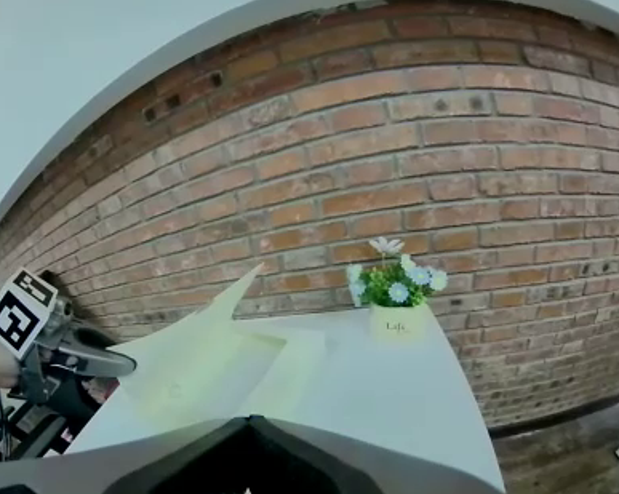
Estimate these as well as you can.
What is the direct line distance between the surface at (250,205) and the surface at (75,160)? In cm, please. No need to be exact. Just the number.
62
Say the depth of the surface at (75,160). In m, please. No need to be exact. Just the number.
0.56
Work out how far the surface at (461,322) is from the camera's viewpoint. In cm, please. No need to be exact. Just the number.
64
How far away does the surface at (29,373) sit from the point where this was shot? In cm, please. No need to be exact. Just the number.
13
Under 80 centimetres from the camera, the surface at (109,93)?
Yes.
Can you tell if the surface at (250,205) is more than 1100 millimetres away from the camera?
No.
